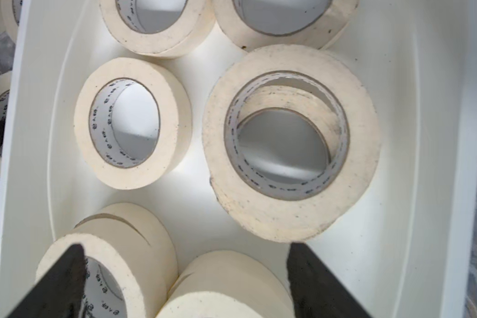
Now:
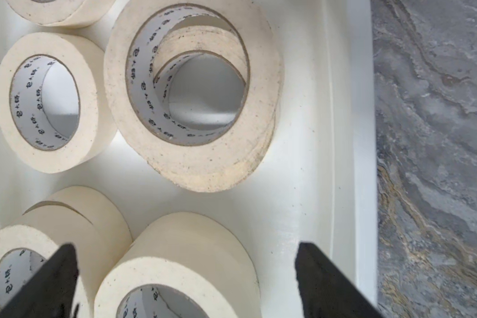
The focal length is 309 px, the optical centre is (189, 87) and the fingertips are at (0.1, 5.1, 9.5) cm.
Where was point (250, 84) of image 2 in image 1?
[347, 156]
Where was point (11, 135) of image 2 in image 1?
[85, 145]
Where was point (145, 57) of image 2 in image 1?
[238, 105]
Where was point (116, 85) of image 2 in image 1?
[214, 128]
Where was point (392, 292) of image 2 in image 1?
out of view
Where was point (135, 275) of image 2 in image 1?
[201, 307]
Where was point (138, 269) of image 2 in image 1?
[205, 302]
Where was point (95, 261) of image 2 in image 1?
[152, 283]
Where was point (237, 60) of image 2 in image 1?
[323, 126]
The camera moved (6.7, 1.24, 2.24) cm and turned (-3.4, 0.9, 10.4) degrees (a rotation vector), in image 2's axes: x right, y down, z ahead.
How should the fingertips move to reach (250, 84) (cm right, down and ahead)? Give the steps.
Same point in image 1: (347, 156)
Lens distortion: small
Without the rotation = (347, 156) rotated by (3.4, -0.9, -10.4) degrees = (348, 108)
Parallax in x = 348 - 250 = 98 px
Pixels from centre = 348 - 189 = 159 px
Depth = (focal length × move right - pixels from centre × move ahead) / parallax = (309 × 6.7 - 159 × 2.24) / 98 = (2070.3 - 356.16) / 98 = 1714.14 / 98 = 17.5 cm
Right of the camera = (x - centre x) × depth / focal length = (250 - 189) × 17.5 / 309 = 3.5 cm
Down from the camera = (y - centre y) × depth / focal length = (84 - 87) × 17.5 / 309 = -0.2 cm
Offset = (right, down, depth) - fingertips = (3.5, -0.2, 17.5) - (0.1, 5.1, 9.5) = (3.4, -5.3, 8.0) cm
Between the fingers? no
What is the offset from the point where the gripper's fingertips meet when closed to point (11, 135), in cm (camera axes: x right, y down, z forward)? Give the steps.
Same point in image 1: (85, 145)
Lens distortion: small
Without the rotation = (85, 145) rotated by (3.4, -0.9, -10.4) degrees = (91, 145)
Parallax in x = 91 - 11 = 80 px
Pixels from centre = 91 - 189 = -98 px
Depth = (focal length × move right - pixels from centre × move ahead) / parallax = (309 × 6.7 - (-98) × 2.24) / 80 = (2070.3 - (-219.52)) / 80 = 2289.82 / 80 = 28.6 cm
Right of the camera ≈ -16.5 cm
Down from the camera ≈ 4.1 cm
Offset = (right, down, depth) - fingertips = (-16.5, 4.1, 28.6) - (0.1, 5.1, 9.5) = (-16.6, -1.0, 19.1) cm
Between the fingers? no
